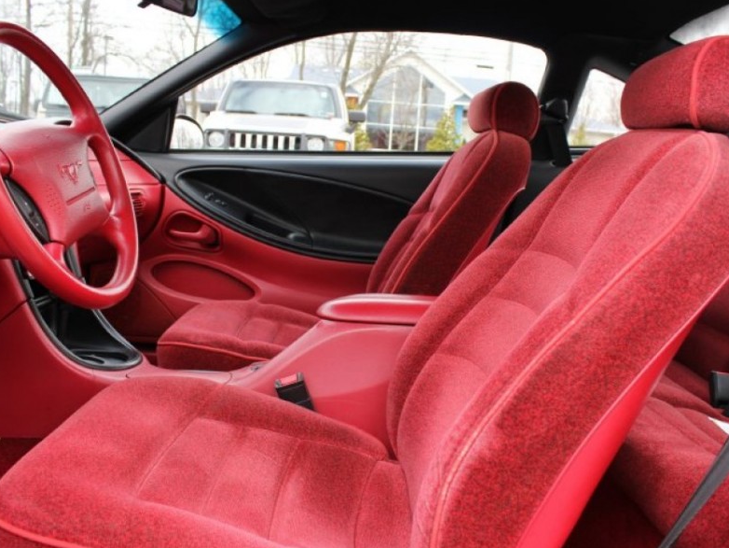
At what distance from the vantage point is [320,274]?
2.71 metres

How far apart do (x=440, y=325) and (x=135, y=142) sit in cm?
178

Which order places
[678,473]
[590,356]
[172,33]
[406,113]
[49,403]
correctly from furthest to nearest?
[406,113]
[172,33]
[49,403]
[678,473]
[590,356]

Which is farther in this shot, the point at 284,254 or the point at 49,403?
the point at 284,254

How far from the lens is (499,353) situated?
43.3 inches

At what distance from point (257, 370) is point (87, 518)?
0.76 m

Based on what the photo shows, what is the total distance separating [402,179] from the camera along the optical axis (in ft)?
9.15

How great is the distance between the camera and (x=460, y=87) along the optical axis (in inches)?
105

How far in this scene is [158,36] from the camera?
2427 mm

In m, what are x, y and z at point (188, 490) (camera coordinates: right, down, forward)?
(-0.25, 0.31, 1.07)

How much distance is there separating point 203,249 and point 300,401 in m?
1.28

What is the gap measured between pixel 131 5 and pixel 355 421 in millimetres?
1400

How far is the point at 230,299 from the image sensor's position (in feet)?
8.79

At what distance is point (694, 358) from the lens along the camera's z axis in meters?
1.77

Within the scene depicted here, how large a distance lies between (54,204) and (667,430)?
1142 mm

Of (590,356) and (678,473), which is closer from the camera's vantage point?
(590,356)

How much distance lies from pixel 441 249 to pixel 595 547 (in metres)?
0.77

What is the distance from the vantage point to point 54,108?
6.77 feet

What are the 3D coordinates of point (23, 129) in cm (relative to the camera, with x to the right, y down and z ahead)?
(-62, -26, 137)

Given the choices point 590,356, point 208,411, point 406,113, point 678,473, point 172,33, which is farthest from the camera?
point 406,113

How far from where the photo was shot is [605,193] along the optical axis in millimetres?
1042

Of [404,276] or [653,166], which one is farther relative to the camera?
[404,276]

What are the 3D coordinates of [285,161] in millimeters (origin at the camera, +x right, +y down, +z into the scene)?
(-292, -419, 2795)
